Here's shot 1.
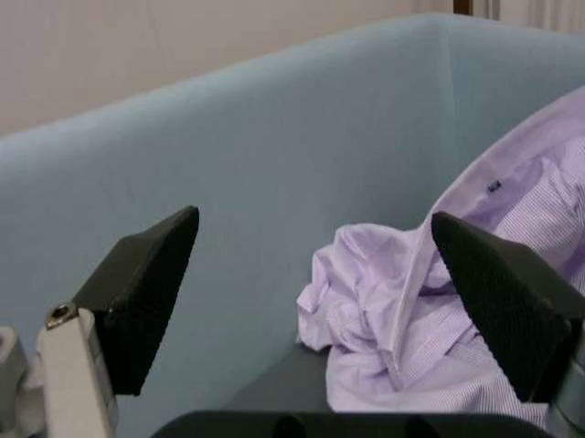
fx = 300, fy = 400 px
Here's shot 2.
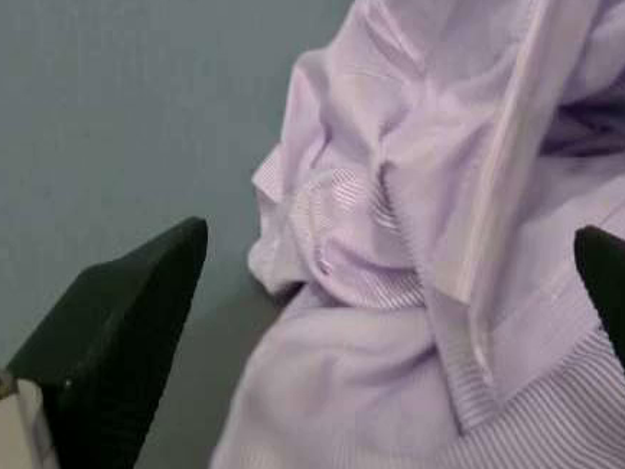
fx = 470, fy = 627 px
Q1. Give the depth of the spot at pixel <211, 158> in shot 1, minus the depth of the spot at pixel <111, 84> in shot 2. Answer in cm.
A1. 12.6 cm.

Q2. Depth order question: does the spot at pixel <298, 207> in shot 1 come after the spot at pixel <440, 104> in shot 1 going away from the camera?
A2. Nope.

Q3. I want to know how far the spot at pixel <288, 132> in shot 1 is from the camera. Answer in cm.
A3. 50.5 cm.

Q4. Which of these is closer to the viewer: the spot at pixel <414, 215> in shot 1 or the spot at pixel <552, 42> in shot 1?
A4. The spot at pixel <552, 42> in shot 1.

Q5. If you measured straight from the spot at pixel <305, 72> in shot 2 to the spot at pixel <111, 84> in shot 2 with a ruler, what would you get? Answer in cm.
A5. 13.4 cm.

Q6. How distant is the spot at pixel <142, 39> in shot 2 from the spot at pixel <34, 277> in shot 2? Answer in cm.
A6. 13.9 cm.

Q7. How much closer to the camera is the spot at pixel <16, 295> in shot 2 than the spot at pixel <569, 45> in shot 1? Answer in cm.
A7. 16.0 cm.

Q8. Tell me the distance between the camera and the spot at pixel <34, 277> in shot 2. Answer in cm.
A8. 32.6 cm.

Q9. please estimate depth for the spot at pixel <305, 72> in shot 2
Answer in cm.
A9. 36.1 cm.

